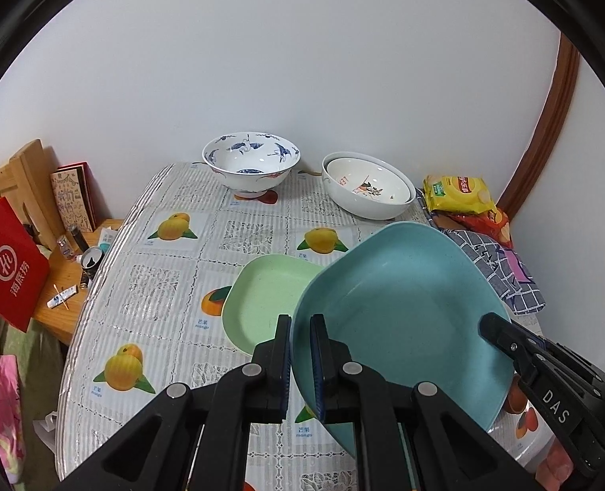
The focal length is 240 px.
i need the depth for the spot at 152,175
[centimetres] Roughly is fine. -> I'd say 53 centimetres.
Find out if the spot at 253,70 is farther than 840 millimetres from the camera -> Nope.
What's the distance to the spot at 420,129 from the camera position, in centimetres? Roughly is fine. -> The camera is 48 centimetres from the spot at 420,129.
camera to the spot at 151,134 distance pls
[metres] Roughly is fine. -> That's 0.45 metres.
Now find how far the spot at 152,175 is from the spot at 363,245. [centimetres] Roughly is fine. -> Roughly 60 centimetres.
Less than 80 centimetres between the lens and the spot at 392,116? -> Yep.
